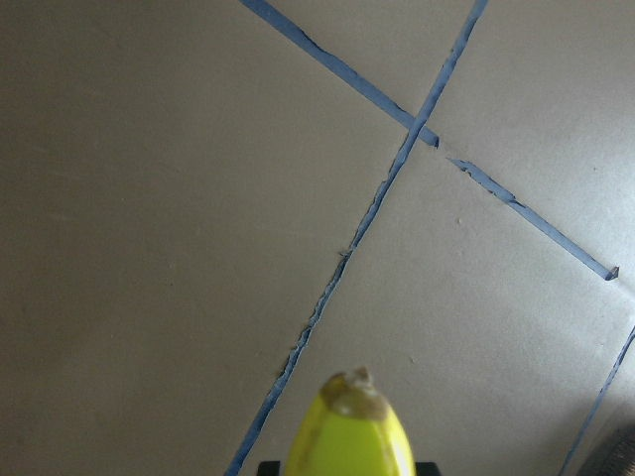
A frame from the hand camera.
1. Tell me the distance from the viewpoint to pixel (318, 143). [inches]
approximately 12.5 inches
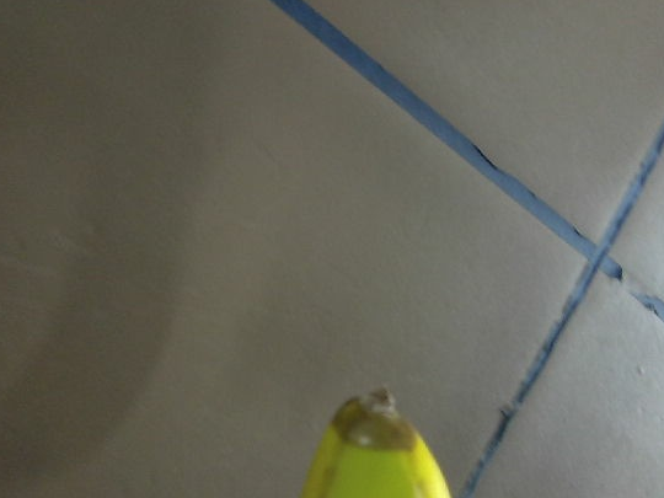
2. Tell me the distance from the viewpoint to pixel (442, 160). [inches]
approximately 12.3 inches
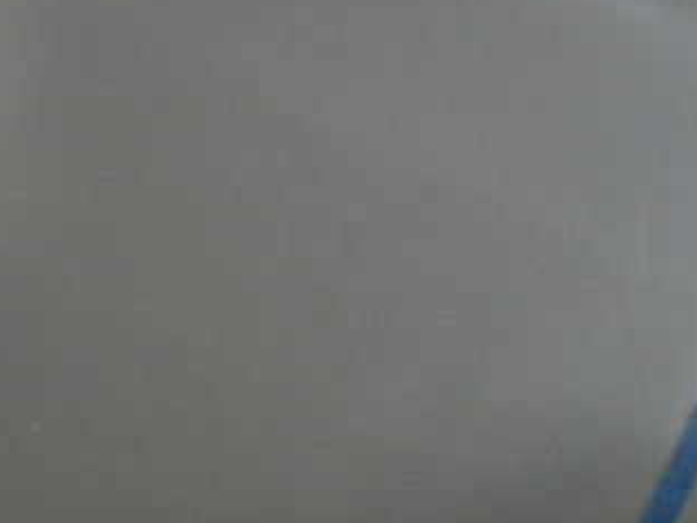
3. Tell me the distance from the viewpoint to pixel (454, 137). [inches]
approximately 12.8 inches
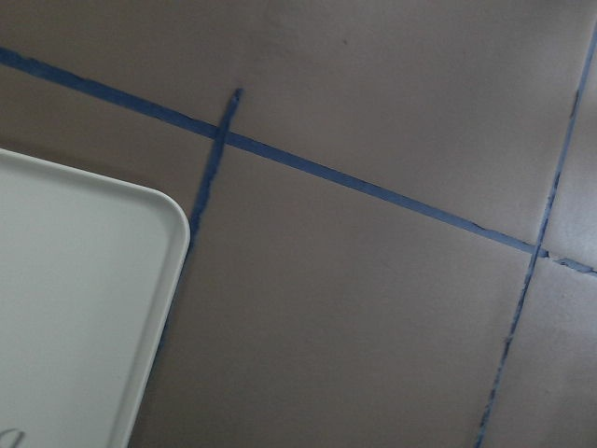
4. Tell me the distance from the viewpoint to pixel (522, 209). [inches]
approximately 19.4 inches
